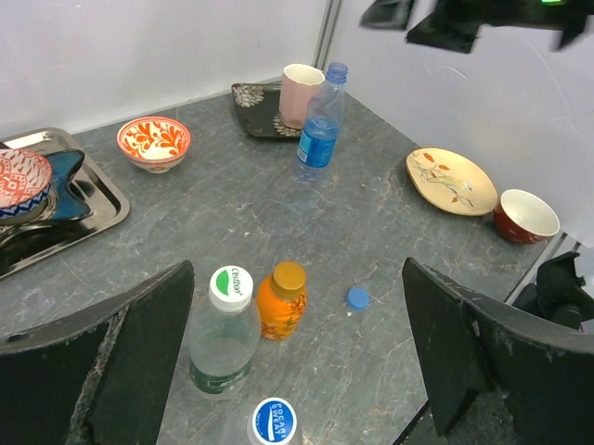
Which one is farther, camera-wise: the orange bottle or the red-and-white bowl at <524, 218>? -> the red-and-white bowl
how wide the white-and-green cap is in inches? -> 1.2 inches
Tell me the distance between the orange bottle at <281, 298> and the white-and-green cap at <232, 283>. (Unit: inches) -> 6.2 inches
